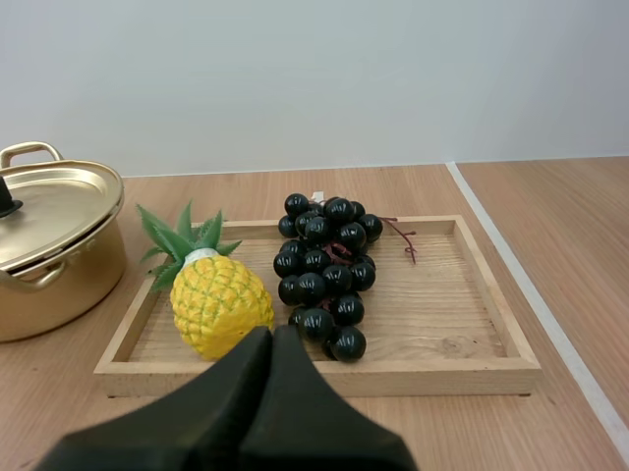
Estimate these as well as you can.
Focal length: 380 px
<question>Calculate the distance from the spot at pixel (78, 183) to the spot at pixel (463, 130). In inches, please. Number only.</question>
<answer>16.1</answer>
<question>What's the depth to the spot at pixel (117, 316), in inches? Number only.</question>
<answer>11.6</answer>
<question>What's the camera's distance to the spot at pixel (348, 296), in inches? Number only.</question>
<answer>9.6</answer>
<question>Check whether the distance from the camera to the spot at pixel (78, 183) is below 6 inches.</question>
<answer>no</answer>
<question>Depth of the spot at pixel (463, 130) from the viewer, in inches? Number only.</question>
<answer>17.7</answer>
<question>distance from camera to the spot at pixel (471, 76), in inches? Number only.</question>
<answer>16.2</answer>
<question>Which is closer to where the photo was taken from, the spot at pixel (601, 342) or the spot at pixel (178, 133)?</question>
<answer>spot at pixel (601, 342)</answer>
